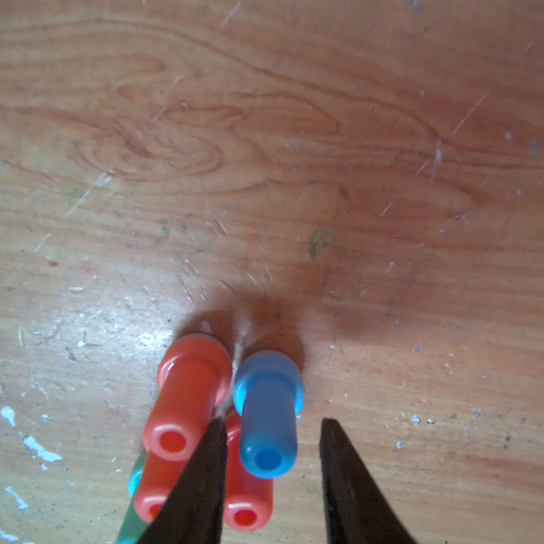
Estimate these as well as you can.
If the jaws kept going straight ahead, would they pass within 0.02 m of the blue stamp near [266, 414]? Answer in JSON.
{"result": true}
